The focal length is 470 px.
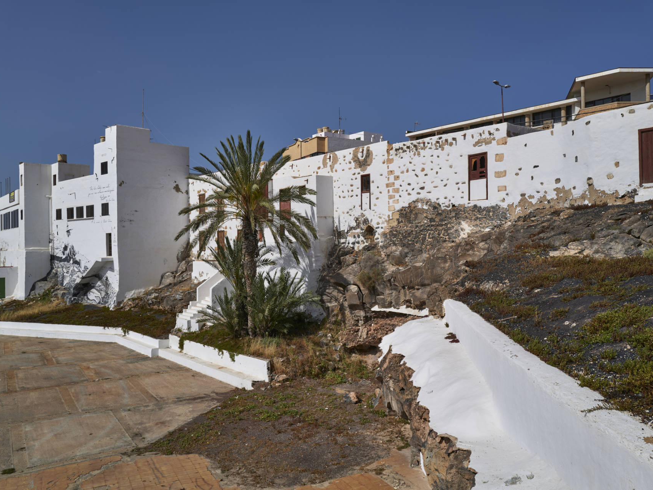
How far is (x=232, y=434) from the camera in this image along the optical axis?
9.75m

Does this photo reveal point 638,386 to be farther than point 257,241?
No

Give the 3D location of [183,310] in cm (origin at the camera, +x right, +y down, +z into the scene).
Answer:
(-662, 303, 2183)

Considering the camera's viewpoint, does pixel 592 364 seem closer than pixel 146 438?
Yes

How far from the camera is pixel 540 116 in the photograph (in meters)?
25.9

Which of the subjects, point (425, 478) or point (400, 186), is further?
point (400, 186)

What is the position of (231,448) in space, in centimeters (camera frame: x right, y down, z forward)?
(-183, 389, 902)

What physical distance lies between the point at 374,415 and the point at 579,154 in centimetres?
927

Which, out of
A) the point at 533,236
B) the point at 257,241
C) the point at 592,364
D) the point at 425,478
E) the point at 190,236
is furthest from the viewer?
the point at 190,236

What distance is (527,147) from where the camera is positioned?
14425 millimetres

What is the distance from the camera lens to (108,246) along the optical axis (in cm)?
2645

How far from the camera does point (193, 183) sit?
27.7 meters

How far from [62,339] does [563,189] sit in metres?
21.4

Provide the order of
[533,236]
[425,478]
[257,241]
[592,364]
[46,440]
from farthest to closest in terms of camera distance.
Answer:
[257,241] > [533,236] > [46,440] > [425,478] > [592,364]

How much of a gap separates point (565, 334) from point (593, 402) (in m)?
2.19

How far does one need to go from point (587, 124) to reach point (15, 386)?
704 inches

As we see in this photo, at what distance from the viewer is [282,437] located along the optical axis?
30.8 feet

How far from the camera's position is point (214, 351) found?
1598 cm

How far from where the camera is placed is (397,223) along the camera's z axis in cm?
1768

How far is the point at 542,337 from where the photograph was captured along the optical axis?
619cm

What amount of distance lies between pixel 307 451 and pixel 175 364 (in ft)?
31.0

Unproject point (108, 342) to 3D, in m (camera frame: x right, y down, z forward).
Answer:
(-9.49, 4.26, 20.48)

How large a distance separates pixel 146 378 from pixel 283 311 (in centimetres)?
489
